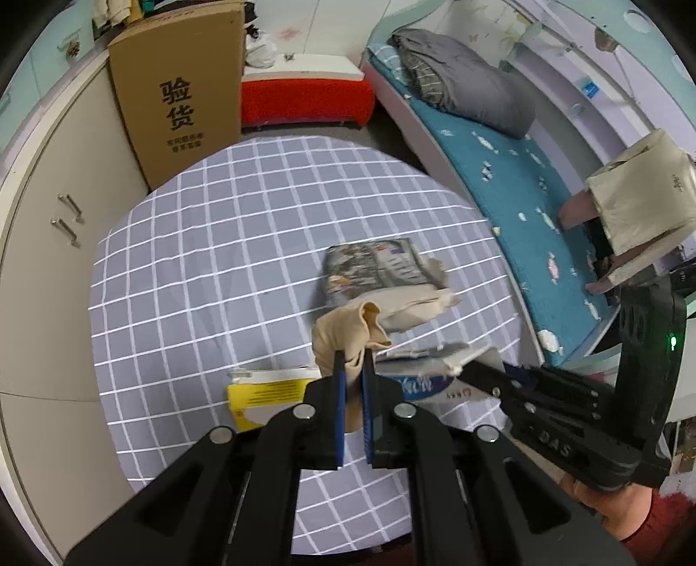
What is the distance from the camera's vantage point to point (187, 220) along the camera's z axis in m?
0.27

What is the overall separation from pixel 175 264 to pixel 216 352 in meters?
0.11

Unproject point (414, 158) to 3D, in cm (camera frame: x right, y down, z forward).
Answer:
(40.0, -83.4, 149.5)

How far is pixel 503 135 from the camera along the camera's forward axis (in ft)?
4.05

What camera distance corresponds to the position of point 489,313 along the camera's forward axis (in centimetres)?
34.6

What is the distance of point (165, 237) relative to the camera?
10.19 inches

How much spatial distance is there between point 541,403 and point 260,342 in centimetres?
24.3

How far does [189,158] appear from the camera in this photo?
2.792 feet

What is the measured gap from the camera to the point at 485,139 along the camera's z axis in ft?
3.65

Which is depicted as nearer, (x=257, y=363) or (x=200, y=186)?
(x=257, y=363)

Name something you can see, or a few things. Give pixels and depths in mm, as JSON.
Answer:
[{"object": "beige rag", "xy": [348, 335], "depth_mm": 113}, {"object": "bench", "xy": [218, 261], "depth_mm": 269}]

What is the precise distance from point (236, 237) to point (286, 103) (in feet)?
4.07

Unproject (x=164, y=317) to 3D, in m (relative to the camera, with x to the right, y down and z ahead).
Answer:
(-0.197, 0.027, 0.233)

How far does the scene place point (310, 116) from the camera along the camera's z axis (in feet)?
4.09

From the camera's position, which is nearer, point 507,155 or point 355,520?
point 355,520

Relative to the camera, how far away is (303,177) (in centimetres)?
33.8

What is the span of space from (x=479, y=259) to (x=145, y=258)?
0.46 meters

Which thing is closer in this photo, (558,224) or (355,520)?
(355,520)
